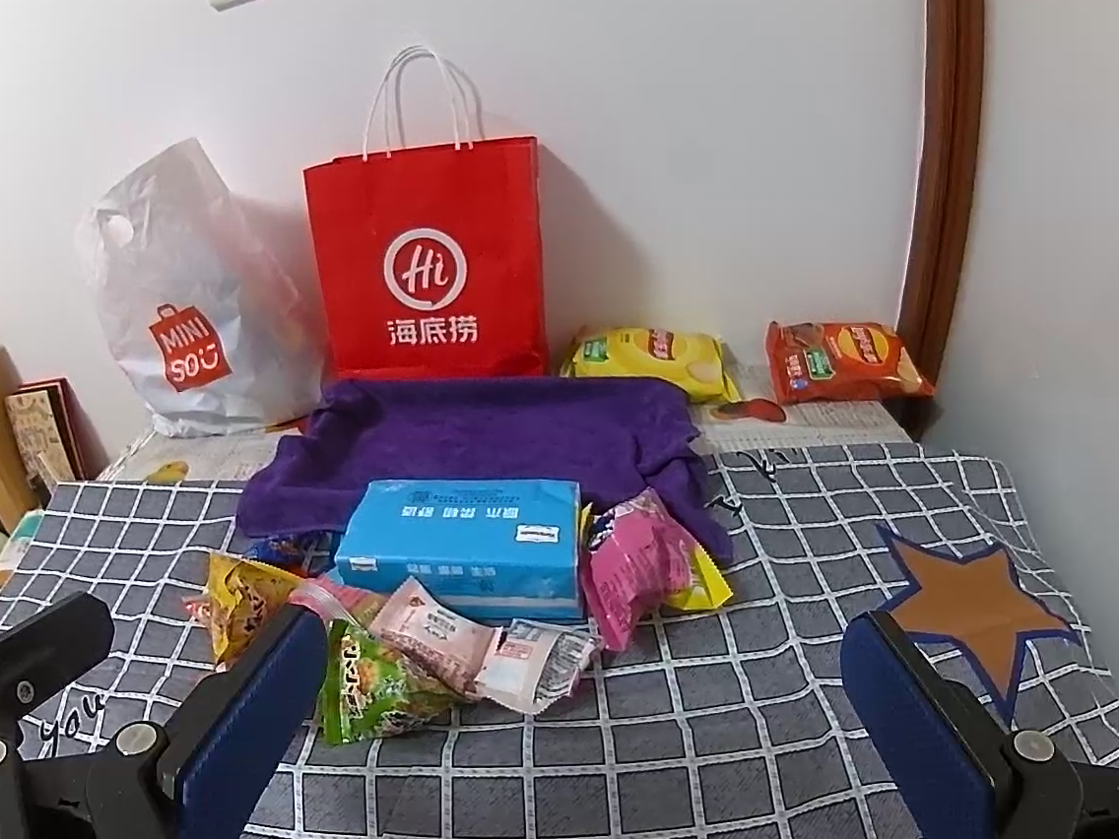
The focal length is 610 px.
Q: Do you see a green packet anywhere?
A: yes
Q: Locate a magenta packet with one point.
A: (637, 566)
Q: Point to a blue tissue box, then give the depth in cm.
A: (465, 547), 36.3 centimeters
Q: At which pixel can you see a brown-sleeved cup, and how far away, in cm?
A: I can't find the brown-sleeved cup in this picture.
